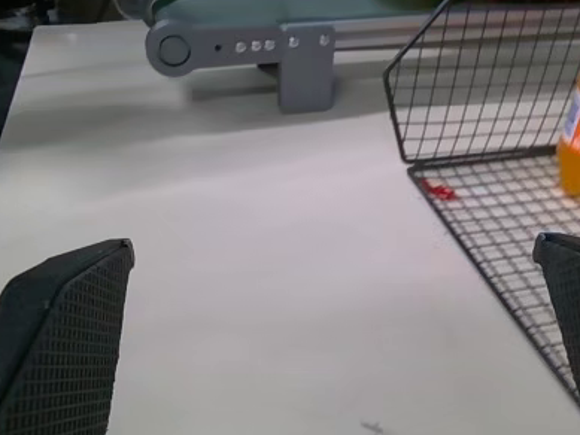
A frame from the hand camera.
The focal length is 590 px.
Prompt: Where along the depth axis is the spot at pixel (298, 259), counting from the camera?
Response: 12.7 inches

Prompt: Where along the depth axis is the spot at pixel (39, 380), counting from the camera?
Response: 2.6 inches

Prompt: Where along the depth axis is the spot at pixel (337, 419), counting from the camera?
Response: 9.5 inches

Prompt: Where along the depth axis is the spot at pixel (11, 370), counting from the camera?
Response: 2.4 inches

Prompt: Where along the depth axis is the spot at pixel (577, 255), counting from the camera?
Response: 3.5 inches

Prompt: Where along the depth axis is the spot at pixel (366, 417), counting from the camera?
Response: 9.5 inches

